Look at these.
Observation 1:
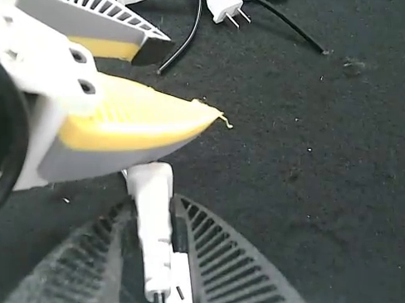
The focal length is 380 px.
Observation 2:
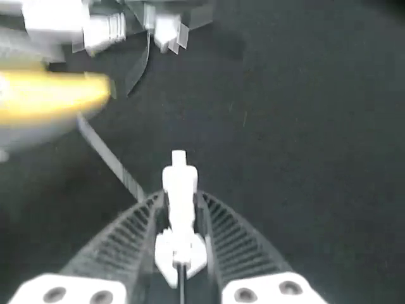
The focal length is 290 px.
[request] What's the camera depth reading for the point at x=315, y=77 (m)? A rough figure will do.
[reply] 0.27 m
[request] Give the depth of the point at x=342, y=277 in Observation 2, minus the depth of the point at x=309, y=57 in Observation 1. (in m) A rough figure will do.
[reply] -0.07 m
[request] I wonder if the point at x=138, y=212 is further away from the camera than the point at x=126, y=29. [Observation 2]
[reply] no
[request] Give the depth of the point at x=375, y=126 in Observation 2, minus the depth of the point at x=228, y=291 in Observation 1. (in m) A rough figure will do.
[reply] 0.17 m
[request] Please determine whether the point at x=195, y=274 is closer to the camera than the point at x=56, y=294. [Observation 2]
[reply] no
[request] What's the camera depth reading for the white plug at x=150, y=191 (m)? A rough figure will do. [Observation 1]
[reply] 0.11 m
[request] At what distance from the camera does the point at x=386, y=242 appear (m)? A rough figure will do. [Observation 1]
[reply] 0.23 m
